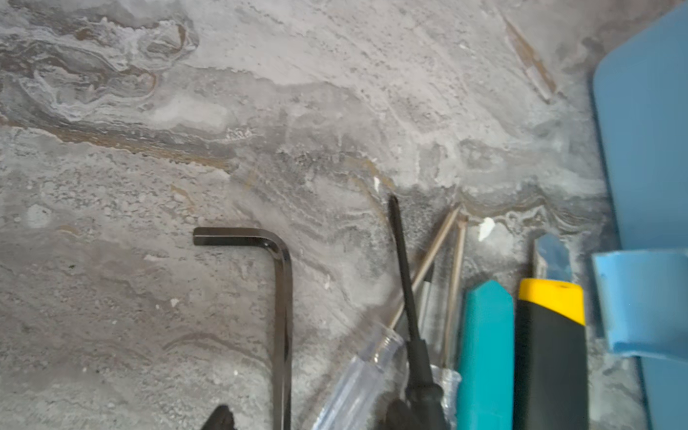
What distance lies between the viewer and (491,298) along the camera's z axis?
0.559 ft

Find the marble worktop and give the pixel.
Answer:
(53, 286)

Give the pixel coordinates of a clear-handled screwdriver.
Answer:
(347, 403)

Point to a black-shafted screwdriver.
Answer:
(408, 297)

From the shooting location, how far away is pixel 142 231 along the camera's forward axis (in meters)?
0.14

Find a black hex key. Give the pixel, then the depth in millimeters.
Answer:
(281,337), 149 millimeters

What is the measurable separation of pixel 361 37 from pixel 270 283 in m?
0.13

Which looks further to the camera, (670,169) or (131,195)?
(670,169)

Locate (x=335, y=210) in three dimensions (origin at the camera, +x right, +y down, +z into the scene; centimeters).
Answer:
(-0.5, -0.2, 16.6)

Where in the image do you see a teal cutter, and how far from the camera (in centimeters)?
(484,389), 16.0 centimeters

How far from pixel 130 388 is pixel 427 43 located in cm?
21.9

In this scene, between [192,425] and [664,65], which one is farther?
[664,65]

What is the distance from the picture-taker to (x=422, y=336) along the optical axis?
0.17 meters

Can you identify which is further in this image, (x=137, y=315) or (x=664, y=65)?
(x=664, y=65)

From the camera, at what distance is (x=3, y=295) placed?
0.13 metres

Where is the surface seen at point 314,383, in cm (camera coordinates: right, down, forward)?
(-1.5, 7.5, 15.2)

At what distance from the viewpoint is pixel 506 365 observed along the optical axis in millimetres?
166

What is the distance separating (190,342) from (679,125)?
23.7 centimetres

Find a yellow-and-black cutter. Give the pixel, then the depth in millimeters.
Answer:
(550, 389), 164 millimeters

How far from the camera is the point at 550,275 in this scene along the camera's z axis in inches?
7.07

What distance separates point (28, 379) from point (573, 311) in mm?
254

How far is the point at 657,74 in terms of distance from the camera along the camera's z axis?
173 millimetres

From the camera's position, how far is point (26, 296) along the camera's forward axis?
0.424ft
